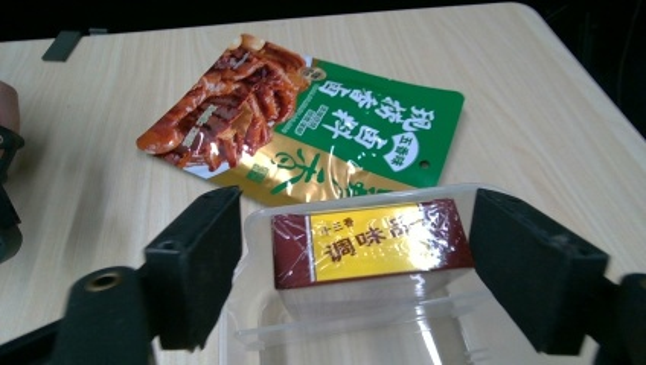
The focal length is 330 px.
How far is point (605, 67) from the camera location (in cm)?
96.5

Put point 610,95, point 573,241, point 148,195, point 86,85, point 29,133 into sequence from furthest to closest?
point 610,95 → point 86,85 → point 29,133 → point 148,195 → point 573,241

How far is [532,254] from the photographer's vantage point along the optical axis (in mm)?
71

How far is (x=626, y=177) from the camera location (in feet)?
0.858

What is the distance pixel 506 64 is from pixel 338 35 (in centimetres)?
17.2

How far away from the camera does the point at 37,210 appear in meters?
0.238

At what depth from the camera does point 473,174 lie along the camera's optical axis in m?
0.260

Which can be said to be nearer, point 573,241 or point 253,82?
point 573,241

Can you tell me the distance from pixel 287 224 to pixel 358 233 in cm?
2.1

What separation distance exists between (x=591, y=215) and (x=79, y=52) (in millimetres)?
475

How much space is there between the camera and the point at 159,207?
0.241 metres

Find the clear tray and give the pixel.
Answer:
(343, 326)

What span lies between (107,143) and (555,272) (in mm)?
307

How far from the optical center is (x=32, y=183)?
0.249 meters

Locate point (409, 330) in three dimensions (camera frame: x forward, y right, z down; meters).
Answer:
(0.199, 0.052, 0.090)

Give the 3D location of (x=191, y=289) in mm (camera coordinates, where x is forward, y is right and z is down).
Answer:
(66, -26, 21)

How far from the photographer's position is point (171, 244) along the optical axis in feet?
0.215

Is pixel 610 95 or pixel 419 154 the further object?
pixel 610 95
